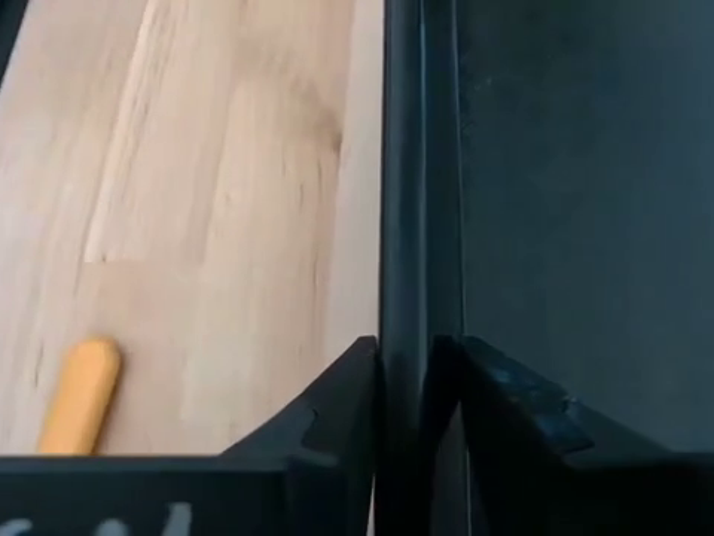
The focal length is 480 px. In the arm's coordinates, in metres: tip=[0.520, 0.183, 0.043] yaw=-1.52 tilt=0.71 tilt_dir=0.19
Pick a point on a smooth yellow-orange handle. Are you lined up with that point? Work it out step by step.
Smooth yellow-orange handle: pixel (75, 417)
Where the gripper would land if it went straight down: (423, 354)
Error right in the picture ≈ -0.112 m
Error up in the picture ≈ -0.012 m
Picture right, in the arm's axes = (cos(yaw), sin(yaw)) = (cos(-1.52), sin(-1.52)) = (0.051, -0.999)
Picture up, in the arm's axes = (-sin(yaw), cos(yaw)) = (0.999, 0.051)
Move = error right × picture right + error up × picture up = -0.112 × (0.051, -0.999) + (-0.012) × (0.999, 0.051) = (-0.018, 0.111) m
Goal = tip + move = (0.520, 0.183) + (-0.018, 0.111) = (0.502, 0.294) m
Distance to move = √((-0.018)² + 0.111²) = 0.112 m
Lined up (within 0.02 m)? 0.112 ≥ 0.02, so no
